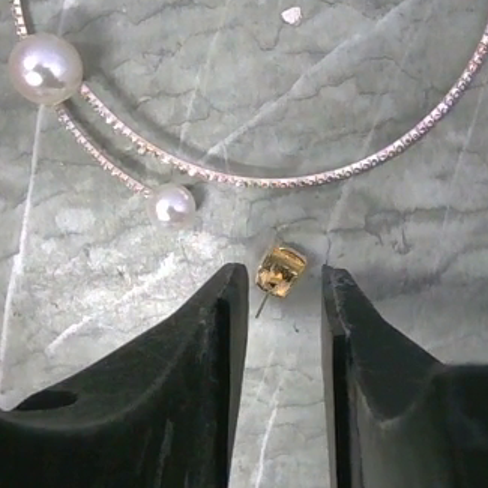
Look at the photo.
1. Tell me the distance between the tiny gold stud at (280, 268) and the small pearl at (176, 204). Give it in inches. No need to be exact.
Around 1 inch
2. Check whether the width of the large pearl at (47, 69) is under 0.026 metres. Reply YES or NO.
YES
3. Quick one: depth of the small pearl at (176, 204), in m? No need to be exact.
Around 0.15 metres
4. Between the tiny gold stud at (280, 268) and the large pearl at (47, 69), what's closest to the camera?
The large pearl
